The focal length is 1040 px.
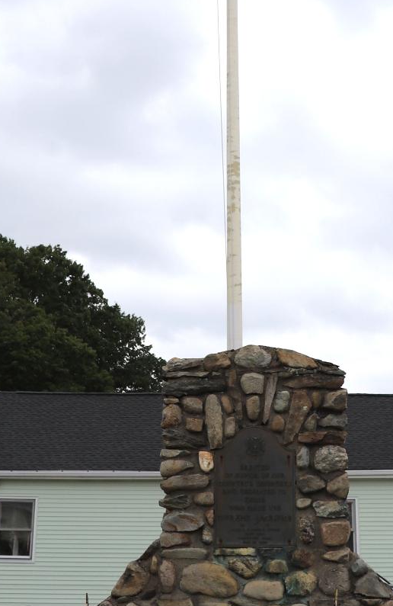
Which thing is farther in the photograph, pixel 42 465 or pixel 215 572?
pixel 42 465

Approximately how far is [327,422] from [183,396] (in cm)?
118

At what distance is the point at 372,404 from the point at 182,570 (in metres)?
16.8

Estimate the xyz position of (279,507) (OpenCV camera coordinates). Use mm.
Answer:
(659, 1595, 8316)

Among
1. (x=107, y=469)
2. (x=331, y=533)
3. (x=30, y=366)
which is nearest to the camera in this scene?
(x=331, y=533)

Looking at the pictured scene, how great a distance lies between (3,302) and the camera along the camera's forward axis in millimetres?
41944

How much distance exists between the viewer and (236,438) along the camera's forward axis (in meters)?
8.48

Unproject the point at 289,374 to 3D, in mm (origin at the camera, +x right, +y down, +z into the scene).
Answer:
(758, 577, 8490)

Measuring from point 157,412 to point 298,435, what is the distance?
1545 centimetres

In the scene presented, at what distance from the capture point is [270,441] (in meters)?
8.45

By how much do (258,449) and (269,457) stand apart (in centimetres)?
11

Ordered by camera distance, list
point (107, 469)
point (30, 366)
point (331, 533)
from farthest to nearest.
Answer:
1. point (30, 366)
2. point (107, 469)
3. point (331, 533)

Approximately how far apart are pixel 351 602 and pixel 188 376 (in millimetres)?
2148

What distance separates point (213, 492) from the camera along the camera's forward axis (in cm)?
841

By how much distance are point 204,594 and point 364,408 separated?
650 inches

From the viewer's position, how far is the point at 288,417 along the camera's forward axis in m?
8.46

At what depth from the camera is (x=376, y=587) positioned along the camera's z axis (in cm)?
818

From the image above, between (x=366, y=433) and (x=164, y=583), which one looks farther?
(x=366, y=433)

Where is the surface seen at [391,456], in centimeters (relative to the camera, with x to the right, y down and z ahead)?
(398, 311, 2136)

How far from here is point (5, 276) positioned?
43.3m

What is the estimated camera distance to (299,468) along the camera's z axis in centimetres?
838

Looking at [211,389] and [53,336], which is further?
[53,336]

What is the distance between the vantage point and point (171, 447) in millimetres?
8513
